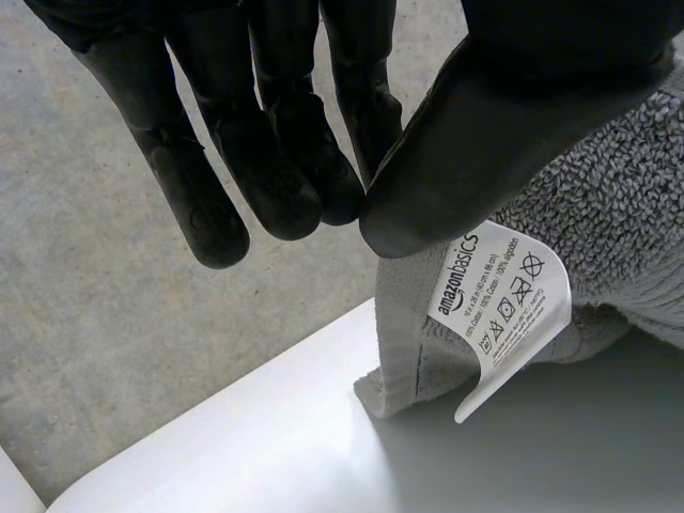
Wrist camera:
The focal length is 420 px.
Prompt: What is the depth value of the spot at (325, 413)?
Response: Roughly 41.0 centimeters from the viewpoint.

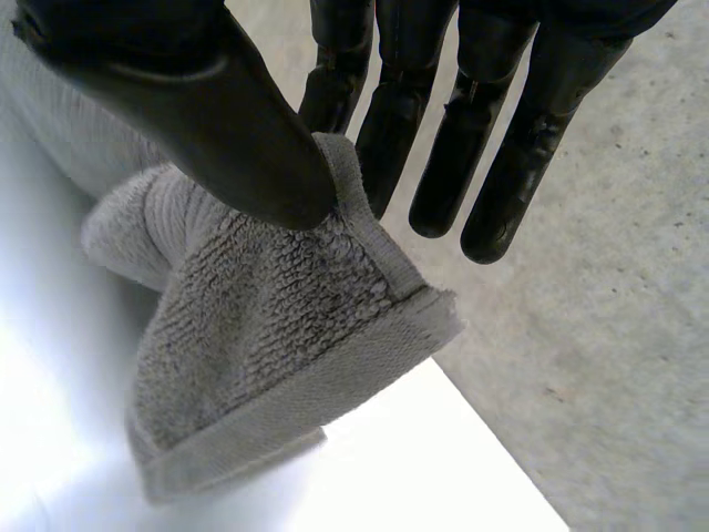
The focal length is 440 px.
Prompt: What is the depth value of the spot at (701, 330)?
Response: Roughly 52.2 centimeters from the viewpoint.

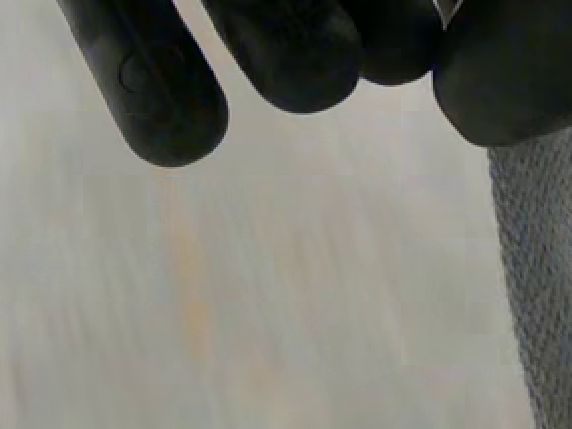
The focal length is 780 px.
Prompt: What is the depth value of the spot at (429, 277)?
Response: Roughly 51.8 centimeters from the viewpoint.

